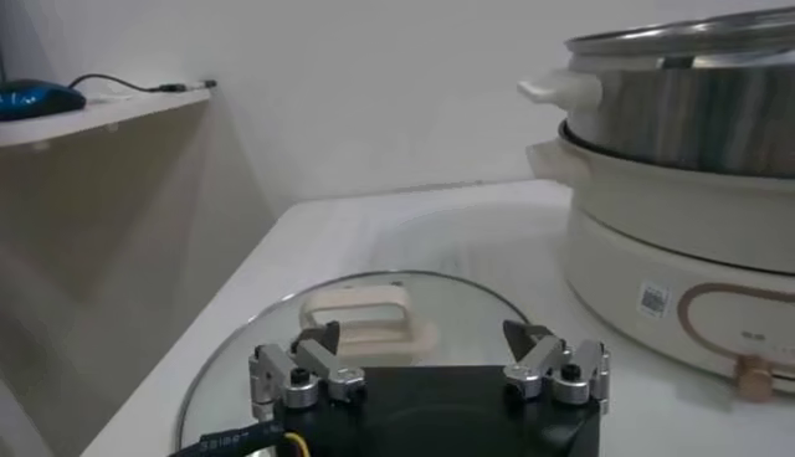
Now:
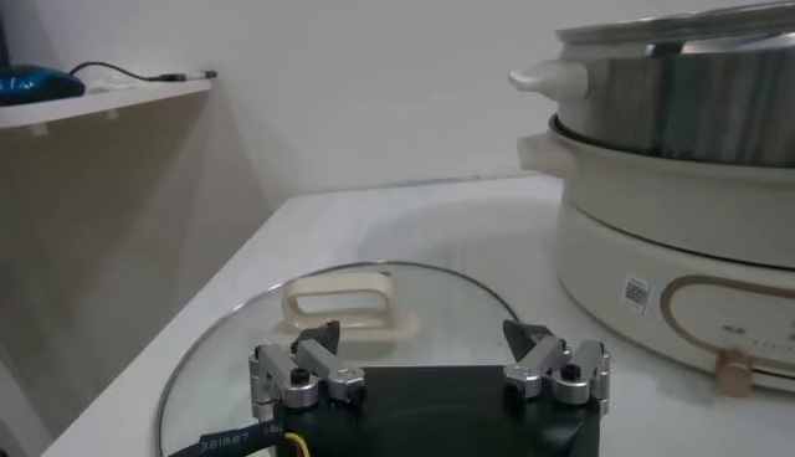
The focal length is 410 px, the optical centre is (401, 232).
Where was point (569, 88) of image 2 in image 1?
[582, 100]
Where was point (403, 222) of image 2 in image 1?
[409, 229]
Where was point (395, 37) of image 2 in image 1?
[396, 43]
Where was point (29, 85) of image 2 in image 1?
[30, 99]
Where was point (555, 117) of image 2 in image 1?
[564, 124]
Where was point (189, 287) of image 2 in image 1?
[193, 297]
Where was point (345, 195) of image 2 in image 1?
[349, 201]
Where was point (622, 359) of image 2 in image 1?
[639, 365]
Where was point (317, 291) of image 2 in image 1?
[336, 305]
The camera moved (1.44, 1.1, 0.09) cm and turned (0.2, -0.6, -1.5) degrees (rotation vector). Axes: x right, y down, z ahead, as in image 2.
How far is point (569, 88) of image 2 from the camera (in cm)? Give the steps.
Same point in image 1: (582, 100)
Lens distortion: small
Without the rotation = (582, 100) rotated by (-0.2, 0.6, 1.5) degrees = (590, 106)
Parallax in x = 590 - 569 = 21 px
Pixels from centre = 590 - 401 = 189 px
Depth = (focal length * move right - pixels from centre * move ahead) / parallax = (410 * 1.44 - 189 * 0.09) / 21 = (590.4 - 17.01) / 21 = 573.39 / 21 = 27.3 cm
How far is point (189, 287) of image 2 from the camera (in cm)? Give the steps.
Same point in image 1: (193, 297)
Lens distortion: small
Without the rotation = (193, 297) rotated by (-0.2, 0.6, 1.5) degrees = (197, 293)
Parallax in x = 197 - 189 = 8 px, too small to triangulate
Depth by eye ~ 82.8 cm
